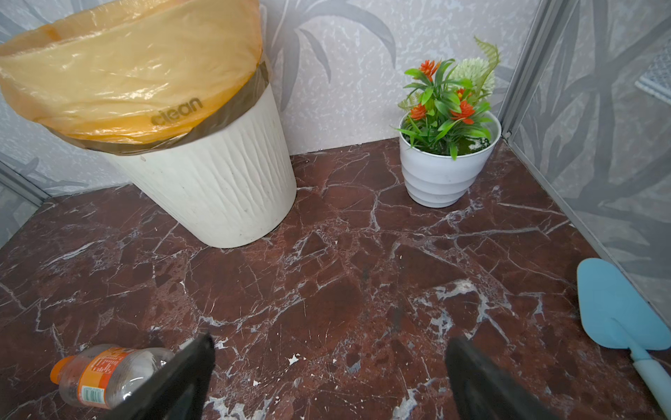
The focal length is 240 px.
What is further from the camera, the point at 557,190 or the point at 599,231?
the point at 557,190

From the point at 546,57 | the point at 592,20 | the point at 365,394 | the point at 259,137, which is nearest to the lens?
the point at 365,394

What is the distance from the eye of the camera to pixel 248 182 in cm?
33.2

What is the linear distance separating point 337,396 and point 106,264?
1.557 ft

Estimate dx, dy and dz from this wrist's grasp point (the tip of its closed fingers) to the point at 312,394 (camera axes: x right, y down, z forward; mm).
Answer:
(-14, 144, 175)

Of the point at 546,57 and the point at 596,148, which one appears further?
the point at 546,57

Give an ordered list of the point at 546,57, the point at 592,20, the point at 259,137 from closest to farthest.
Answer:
1. the point at 259,137
2. the point at 592,20
3. the point at 546,57

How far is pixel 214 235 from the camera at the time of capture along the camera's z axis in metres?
0.382

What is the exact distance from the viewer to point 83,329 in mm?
371

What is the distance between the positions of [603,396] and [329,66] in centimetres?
54.5

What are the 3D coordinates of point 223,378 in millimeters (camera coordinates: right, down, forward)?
(-129, 195, 295)

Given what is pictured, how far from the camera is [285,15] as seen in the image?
39.4 centimetres

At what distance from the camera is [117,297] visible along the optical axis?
0.396 metres

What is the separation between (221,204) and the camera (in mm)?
330

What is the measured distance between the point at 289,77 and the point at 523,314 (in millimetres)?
504

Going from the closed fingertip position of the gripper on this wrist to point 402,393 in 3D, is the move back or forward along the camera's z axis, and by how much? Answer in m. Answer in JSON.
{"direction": "forward", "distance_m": 0.161}

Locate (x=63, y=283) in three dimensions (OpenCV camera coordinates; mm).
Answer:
(-486, 125, 436)

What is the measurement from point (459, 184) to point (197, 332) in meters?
0.421

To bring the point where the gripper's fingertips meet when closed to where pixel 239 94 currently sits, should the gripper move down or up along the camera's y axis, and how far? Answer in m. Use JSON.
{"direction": "up", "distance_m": 0.173}

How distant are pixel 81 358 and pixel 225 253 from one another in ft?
0.657

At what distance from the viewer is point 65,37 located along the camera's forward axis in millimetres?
303

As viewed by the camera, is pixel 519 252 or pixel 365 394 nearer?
pixel 365 394

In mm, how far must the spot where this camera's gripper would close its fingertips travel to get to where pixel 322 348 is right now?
230

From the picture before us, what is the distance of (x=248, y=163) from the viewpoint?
1.042 feet

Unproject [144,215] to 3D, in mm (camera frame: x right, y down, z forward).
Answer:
(-395, 8, 514)

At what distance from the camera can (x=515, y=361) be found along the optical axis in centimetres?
25.5

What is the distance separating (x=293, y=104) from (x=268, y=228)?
25.4 cm
